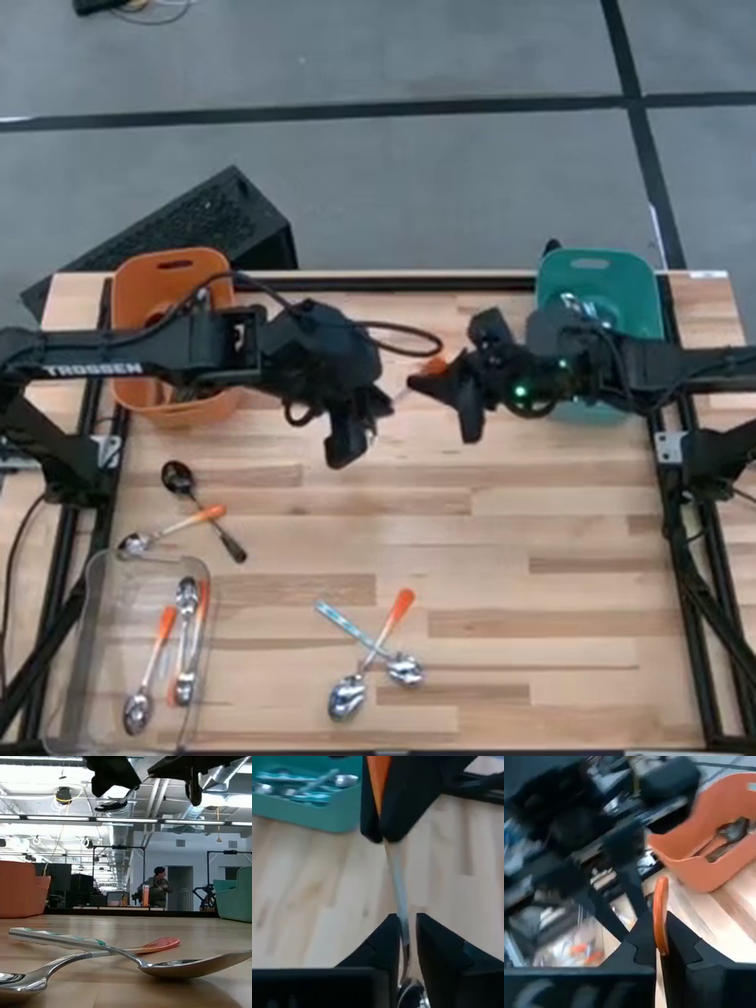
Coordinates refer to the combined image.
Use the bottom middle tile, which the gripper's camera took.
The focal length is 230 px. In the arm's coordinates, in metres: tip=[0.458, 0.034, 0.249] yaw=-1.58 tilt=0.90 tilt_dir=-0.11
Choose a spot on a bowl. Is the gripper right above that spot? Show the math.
Bowl: pixel (407, 993)
Spot straight below the gripper: (373, 988)
Offset right in the picture: about 0.047 m
Offset up in the picture: about -0.006 m
Picture right, in the arm's axes = (cos(yaw), sin(yaw)) = (cos(-1.58), sin(-1.58)) = (-0.009, -1.000)
Picture up, in the arm's axes = (-sin(yaw), cos(yaw)) = (1.000, -0.009)
Move = offset right * picture right + offset up * picture up = 0.047 * (-0.009, -1.000) + (-0.006) * (1.000, -0.009) = (-0.006, -0.047) m
Goal = tip + move = (0.458, 0.034) + (-0.006, -0.047) = (0.452, -0.013) m
Length of the move = sqrt((-0.006)^2 + (-0.047)^2) = 0.047 m
Lined up (within 0.02 m)? 0.047 >= 0.02, so no
